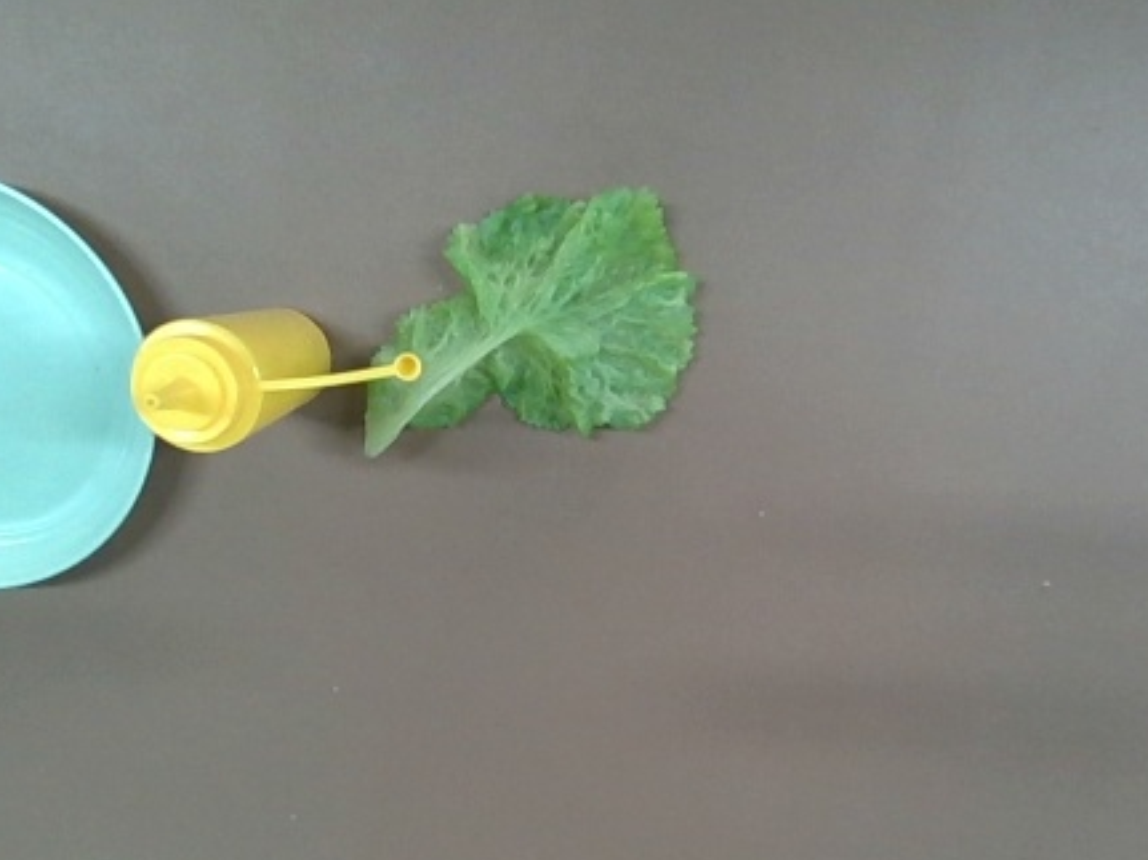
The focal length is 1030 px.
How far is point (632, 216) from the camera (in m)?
0.472
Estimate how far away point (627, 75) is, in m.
0.466
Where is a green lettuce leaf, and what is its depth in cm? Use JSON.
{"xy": [568, 326], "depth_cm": 48.1}
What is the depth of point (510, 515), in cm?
52.7
